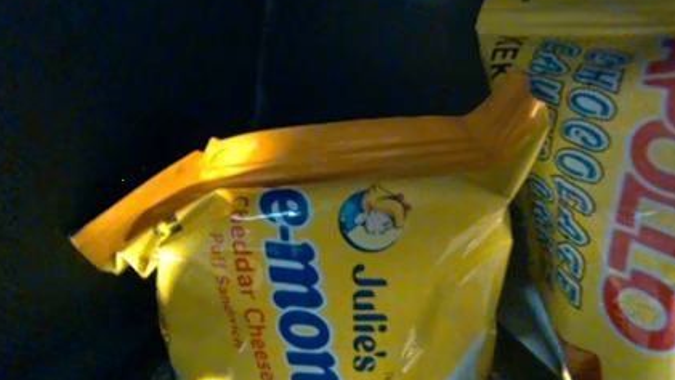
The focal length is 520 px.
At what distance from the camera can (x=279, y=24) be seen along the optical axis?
0.324 feet

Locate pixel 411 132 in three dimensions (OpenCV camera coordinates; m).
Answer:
(0.009, -0.007, 0.066)

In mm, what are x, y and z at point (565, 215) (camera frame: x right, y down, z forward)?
(32, 4, 74)

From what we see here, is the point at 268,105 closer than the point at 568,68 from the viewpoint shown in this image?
No

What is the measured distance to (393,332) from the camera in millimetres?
70

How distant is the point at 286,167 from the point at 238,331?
2.4 cm

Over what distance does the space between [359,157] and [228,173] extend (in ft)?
0.055

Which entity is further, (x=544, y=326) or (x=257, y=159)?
(x=544, y=326)

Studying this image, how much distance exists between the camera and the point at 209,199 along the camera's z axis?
0.066 m

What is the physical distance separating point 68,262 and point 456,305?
52mm

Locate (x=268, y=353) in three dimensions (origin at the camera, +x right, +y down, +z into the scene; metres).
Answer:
(-0.010, 0.022, 0.072)

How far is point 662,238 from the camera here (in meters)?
0.067

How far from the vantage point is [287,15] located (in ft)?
0.322

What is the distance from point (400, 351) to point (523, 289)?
2.9 centimetres

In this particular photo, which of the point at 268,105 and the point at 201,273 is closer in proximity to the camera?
the point at 201,273

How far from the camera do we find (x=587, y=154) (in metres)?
0.070

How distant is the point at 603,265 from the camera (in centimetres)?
7.2

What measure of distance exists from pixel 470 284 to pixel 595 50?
3.6cm

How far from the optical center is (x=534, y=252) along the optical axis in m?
0.081

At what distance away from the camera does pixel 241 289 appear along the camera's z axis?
0.069 m

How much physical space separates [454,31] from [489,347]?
2.04 inches
